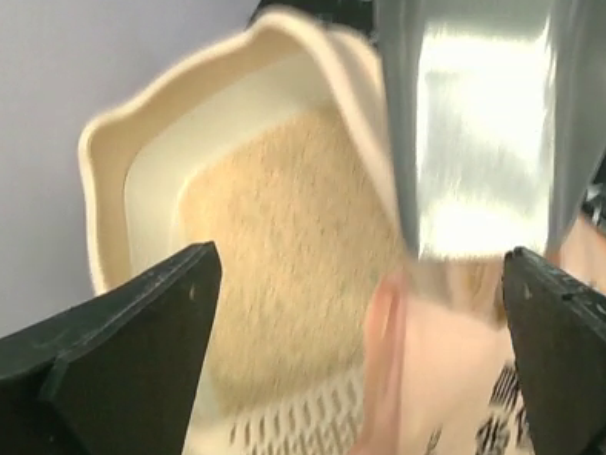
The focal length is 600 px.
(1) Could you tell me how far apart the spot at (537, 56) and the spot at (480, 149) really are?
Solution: 3.4cm.
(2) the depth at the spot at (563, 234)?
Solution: 19.3cm.
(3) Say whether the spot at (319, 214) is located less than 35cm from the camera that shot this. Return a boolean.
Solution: False
